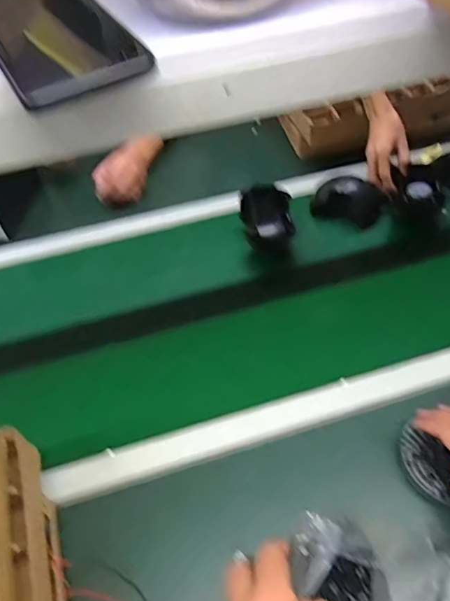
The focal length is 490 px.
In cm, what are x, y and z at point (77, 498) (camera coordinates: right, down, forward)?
(-17.6, 23.6, 61.1)

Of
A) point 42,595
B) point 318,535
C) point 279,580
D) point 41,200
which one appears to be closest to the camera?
point 279,580

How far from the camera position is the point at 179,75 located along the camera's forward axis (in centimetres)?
31.0

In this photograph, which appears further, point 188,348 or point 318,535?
point 188,348

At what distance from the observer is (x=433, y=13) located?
1.011ft

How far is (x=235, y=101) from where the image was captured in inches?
12.79

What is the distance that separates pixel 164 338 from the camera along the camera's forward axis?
0.759 metres

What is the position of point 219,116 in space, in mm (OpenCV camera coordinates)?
(-4, -127, 330)

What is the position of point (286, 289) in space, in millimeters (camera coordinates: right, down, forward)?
(106, -20, 842)

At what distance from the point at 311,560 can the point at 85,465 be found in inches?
13.49

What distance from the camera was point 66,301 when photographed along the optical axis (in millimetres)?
1084

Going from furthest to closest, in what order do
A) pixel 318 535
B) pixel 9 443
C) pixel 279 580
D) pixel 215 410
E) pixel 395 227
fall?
pixel 395 227, pixel 215 410, pixel 9 443, pixel 318 535, pixel 279 580

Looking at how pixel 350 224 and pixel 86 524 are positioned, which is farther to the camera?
pixel 350 224

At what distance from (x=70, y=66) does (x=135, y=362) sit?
42.6 cm

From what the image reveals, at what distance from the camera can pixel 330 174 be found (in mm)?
953

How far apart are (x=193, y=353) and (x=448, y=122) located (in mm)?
839

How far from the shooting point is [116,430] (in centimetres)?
72.7

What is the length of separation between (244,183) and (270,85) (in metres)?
0.749

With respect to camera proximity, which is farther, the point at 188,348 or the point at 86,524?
the point at 188,348

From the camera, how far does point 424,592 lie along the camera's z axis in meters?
0.516

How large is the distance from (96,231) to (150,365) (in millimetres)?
304

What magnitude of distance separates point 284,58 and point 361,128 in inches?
26.24

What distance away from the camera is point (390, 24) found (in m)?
0.313
